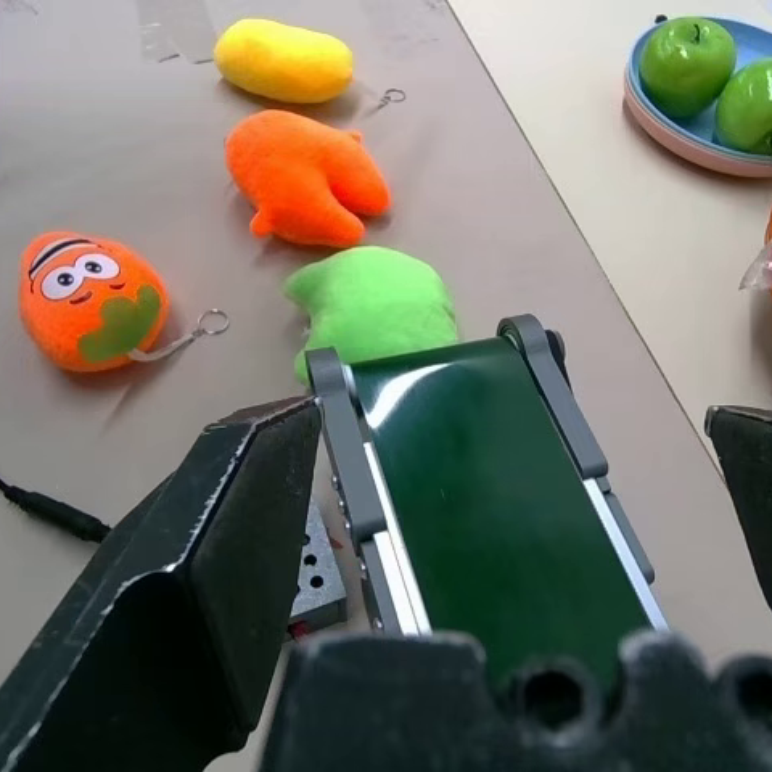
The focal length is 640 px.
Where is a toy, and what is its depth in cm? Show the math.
Location: (283, 60)
Endpoints: (214, 45), (351, 80)
Size in the image = sqrt((351 - 214)^2 + (80 - 45)^2) = 141 px
Physical size ≈ 10.1 cm
Depth = focal length * physical size / size in the image = 640 * 10.1 / 141 = 45.8 cm
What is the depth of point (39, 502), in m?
0.28
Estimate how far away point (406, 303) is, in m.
0.33
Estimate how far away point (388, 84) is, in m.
0.52
